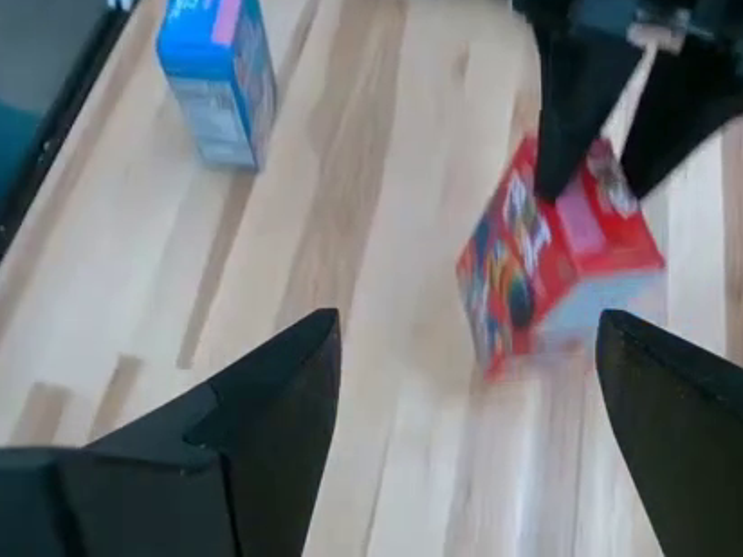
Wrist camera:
Question: From the tips of the fingers, how far forward along the approach axis is the box at <213, 49>?
Answer: ~0.244m.

Question: distance left right from fingers to the box at <213, 49>?
Answer: Left 0.127m.

Question: In the gripper frame, how far must I translate up or down so I'm aligned with the box at <213, 49>?
Answer: Up 0.040m.

